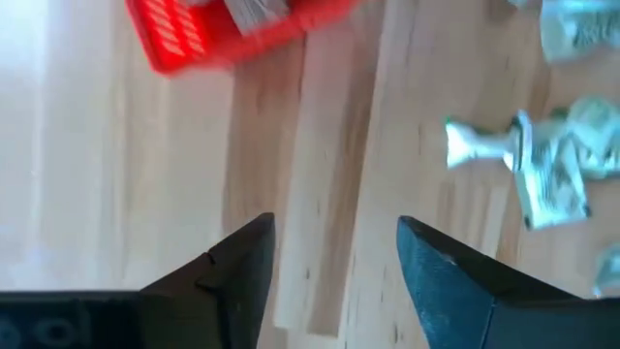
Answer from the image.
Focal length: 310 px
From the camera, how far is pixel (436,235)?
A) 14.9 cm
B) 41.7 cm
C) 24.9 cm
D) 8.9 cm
D
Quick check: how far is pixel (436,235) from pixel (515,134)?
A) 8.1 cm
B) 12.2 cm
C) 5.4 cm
B
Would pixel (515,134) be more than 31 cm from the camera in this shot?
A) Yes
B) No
B
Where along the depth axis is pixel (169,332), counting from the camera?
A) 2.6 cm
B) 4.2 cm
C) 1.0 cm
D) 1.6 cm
B
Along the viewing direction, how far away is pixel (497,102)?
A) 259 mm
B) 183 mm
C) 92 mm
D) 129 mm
B
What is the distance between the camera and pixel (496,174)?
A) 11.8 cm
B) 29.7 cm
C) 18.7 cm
C
